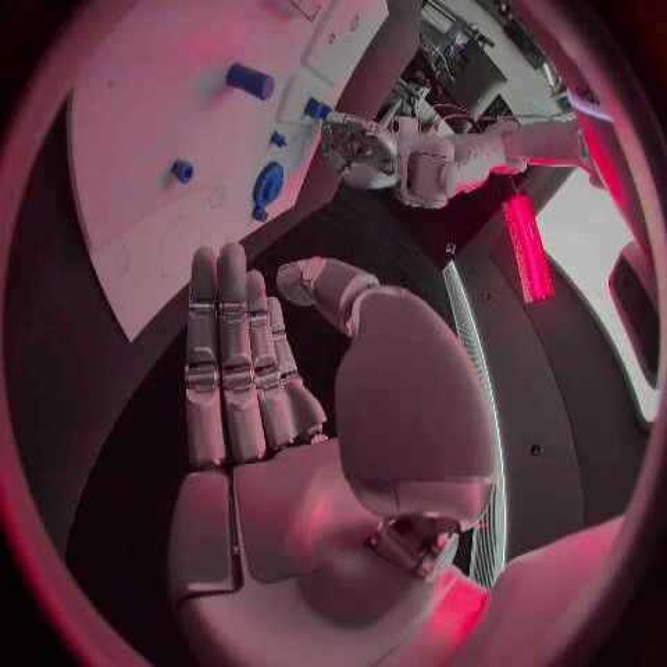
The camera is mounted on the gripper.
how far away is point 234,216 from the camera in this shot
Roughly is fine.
23 centimetres
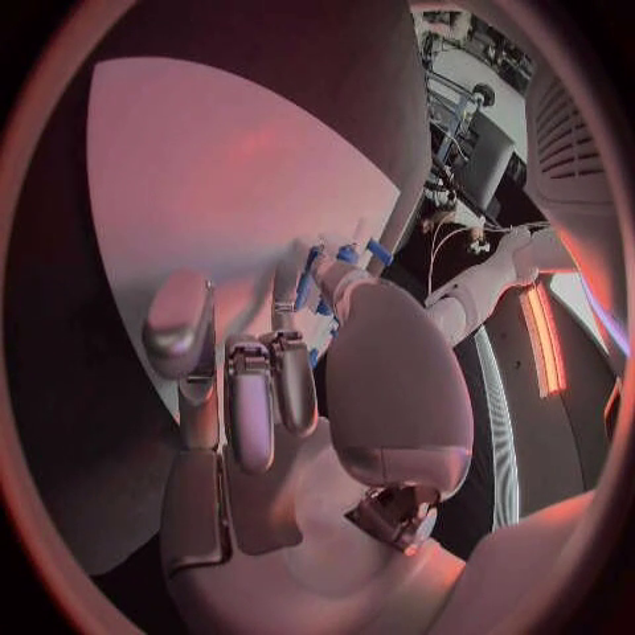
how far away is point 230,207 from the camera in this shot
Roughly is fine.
7 centimetres
